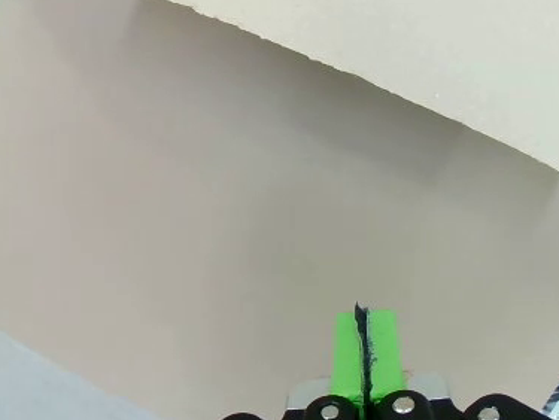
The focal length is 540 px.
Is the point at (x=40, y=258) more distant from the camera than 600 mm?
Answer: Nope
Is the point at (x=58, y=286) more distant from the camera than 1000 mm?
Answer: Nope
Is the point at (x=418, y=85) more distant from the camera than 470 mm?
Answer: Nope
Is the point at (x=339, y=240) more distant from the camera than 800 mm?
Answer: Nope
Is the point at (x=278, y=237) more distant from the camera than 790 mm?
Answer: Nope
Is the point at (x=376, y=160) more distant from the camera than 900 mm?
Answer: Nope
